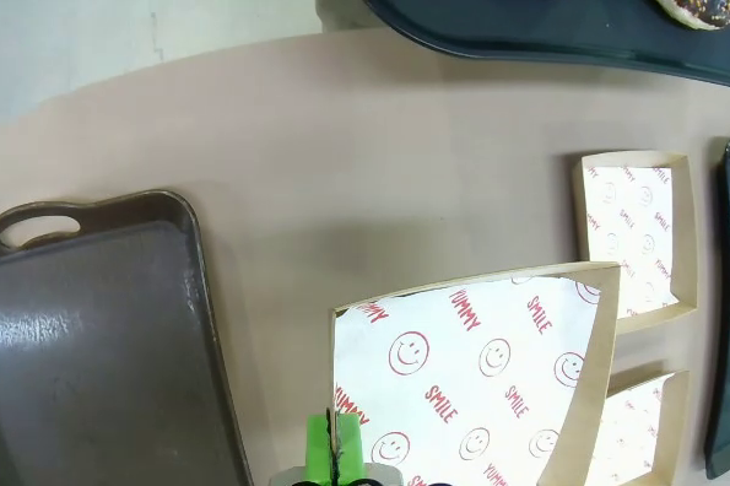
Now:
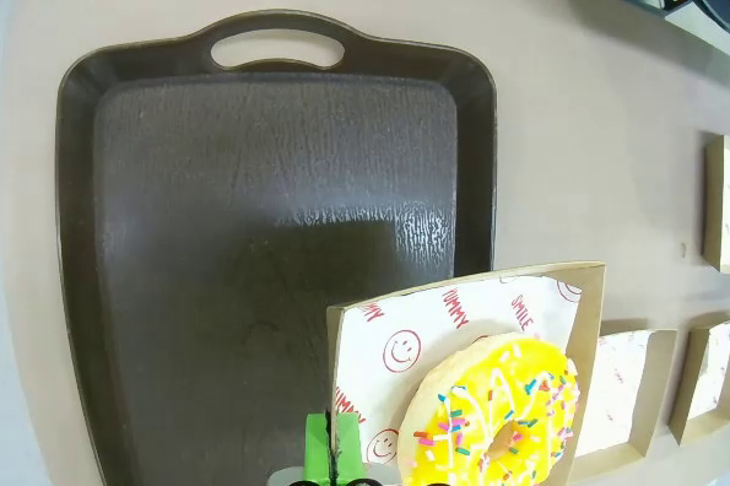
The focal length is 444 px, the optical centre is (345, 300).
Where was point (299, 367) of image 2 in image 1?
[117, 469]
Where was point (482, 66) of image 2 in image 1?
[177, 197]
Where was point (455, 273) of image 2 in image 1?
[218, 390]
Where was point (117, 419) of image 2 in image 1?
out of view
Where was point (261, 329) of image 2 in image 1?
[84, 442]
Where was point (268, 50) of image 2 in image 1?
[38, 227]
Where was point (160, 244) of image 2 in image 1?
[11, 383]
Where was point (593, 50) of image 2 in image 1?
[356, 111]
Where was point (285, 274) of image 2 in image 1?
[87, 401]
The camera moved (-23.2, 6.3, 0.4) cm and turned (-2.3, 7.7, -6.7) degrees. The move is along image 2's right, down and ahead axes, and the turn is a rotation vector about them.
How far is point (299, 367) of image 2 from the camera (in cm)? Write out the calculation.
Same point in image 1: (117, 469)
Lens distortion: too large to triangulate
Depth ≈ 31.4 cm
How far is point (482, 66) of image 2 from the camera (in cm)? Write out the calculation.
Same point in image 1: (177, 197)
Lens distortion: too large to triangulate
Depth ≈ 26.0 cm
